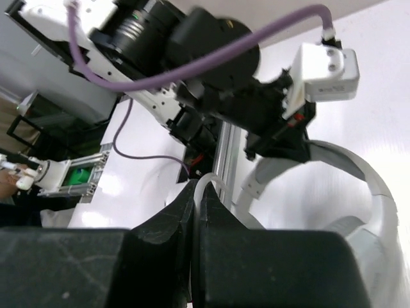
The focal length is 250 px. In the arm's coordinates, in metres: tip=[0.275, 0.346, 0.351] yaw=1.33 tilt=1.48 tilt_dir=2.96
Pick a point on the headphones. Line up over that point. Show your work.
Headphones: at (358, 176)
Spot straight below the gripper: (320, 269)
Error right in the image ≈ 0.086 m
Error up in the image ≈ 0.064 m
Image right, in the arm's axes = (cos(yaw), sin(yaw)) = (cos(1.33), sin(1.33)) = (0.238, 0.971)
Image up, in the arm's axes = (-sin(yaw), cos(yaw)) = (-0.971, 0.238)
Move = error right × image right + error up × image up = 0.086 × (0.238, 0.971) + 0.064 × (-0.971, 0.238) = (-0.042, 0.099) m
Target = tip + move = (0.275, 0.346) + (-0.042, 0.099) = (0.233, 0.445) m
Distance to move = √((-0.042)² + 0.099²) = 0.108 m
Already lined up (within 0.02 m)? 0.108 ≥ 0.02, so no
